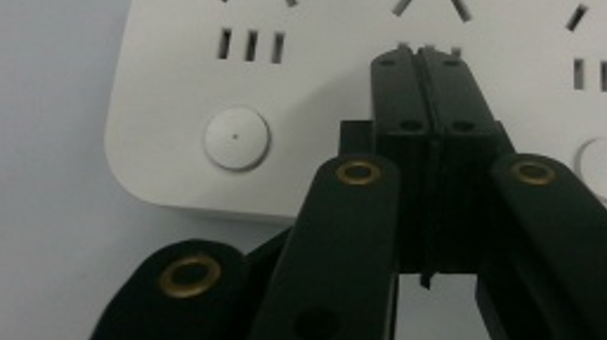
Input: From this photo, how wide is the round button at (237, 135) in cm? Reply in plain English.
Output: Close to 1.4 centimetres.
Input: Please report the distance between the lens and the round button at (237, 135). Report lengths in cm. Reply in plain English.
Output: About 11.6 centimetres.
